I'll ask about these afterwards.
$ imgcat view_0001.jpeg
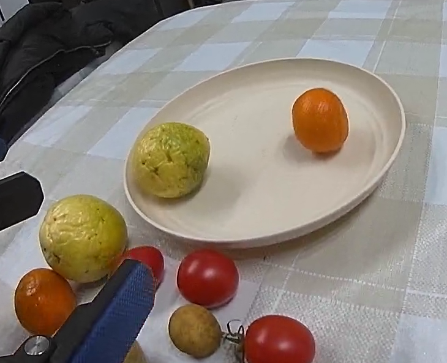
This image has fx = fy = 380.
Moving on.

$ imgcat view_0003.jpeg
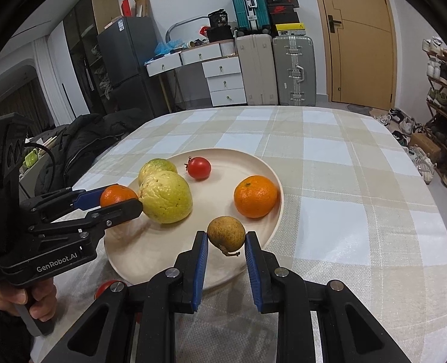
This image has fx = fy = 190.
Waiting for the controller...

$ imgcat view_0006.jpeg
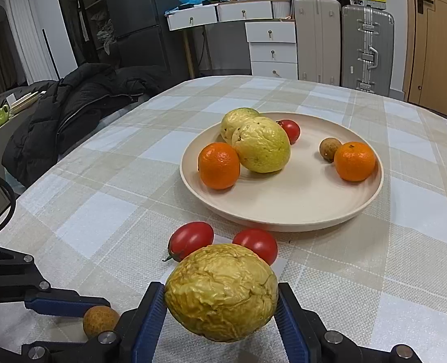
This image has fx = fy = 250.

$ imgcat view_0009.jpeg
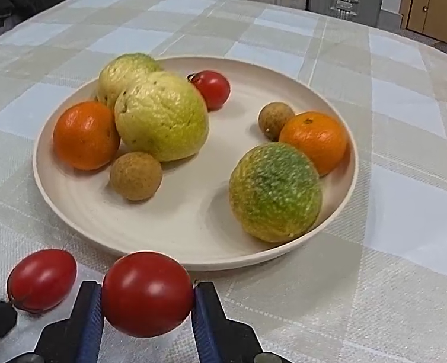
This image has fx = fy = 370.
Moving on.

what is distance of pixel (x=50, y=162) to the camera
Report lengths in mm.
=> Approx. 207 mm
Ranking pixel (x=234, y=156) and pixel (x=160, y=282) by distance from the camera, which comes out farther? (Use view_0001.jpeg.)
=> Pixel (x=234, y=156)
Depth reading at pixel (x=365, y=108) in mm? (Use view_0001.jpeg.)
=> Approx. 272 mm
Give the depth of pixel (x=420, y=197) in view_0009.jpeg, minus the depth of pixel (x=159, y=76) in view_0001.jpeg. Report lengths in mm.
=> -223 mm
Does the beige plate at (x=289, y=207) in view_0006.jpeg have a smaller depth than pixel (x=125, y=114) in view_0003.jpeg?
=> Yes
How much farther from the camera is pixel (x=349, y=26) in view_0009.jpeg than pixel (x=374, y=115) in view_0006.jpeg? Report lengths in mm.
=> 93 mm
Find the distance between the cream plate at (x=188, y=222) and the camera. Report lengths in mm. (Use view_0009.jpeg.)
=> Approx. 201 mm
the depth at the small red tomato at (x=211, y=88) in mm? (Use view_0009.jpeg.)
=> Approx. 270 mm
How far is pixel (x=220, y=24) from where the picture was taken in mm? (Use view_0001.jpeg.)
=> Approx. 553 mm
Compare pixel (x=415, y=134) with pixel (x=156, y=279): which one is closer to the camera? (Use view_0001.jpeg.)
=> Pixel (x=156, y=279)
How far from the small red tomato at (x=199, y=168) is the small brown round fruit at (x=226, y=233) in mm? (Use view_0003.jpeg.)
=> Approx. 136 mm
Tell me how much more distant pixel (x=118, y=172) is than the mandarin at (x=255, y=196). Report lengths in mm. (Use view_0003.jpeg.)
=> Approx. 173 mm
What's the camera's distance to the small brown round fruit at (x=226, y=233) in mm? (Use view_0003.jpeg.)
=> Approx. 116 mm
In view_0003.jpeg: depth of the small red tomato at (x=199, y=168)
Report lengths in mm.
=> Approx. 237 mm
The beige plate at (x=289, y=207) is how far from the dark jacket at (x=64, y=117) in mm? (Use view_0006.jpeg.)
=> Approx. 737 mm
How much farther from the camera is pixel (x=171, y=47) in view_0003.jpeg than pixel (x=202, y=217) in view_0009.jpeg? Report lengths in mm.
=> 1457 mm
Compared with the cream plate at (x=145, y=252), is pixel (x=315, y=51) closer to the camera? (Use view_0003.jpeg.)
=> No
